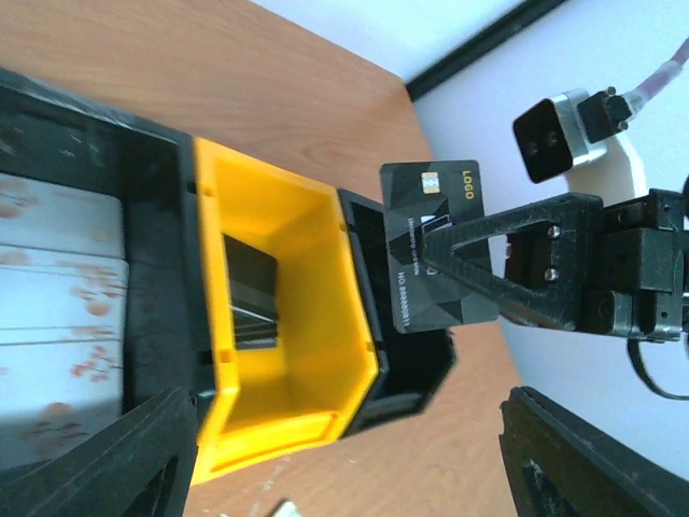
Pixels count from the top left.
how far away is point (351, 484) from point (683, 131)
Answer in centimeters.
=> 62.6 cm
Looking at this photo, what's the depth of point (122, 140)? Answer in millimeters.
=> 213 mm
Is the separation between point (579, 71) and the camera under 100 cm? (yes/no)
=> yes
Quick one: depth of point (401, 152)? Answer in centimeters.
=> 63.0 cm
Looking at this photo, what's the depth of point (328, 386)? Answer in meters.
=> 0.291 m
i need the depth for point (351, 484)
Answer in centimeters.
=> 33.2 cm
